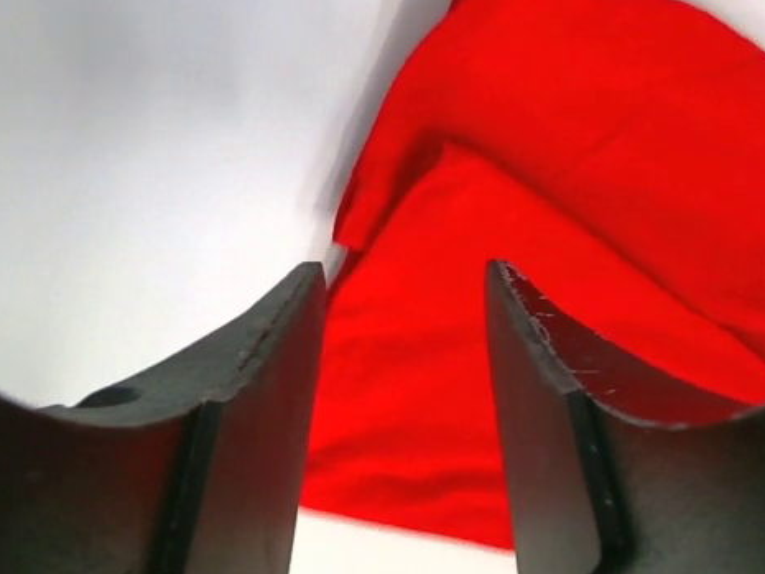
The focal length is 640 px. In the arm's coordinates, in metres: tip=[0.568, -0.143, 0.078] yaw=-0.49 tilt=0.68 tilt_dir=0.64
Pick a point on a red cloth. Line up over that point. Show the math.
Red cloth: at (602, 214)
Going straight down, the gripper lands at: (344, 206)
Error right in the image ≈ 0.098 m
Error up in the image ≈ -0.014 m
Image right, in the arm's axes = (cos(yaw), sin(yaw)) = (cos(-0.49), sin(-0.49)) = (0.882, -0.471)
Image up, in the arm's axes = (-sin(yaw), cos(yaw)) = (0.471, 0.882)
Move = error right · image right + error up · image up = 0.098 · (0.882, -0.471) + (-0.014) · (0.471, 0.882) = (0.080, -0.059) m
Target = tip + move = (0.568, -0.143) + (0.080, -0.059) = (0.648, -0.202) m
Distance to move = √(0.080² + (-0.059)²) = 0.099 m
Lined up to begin with (within 0.02 m)? 0.099 ≥ 0.02, so no
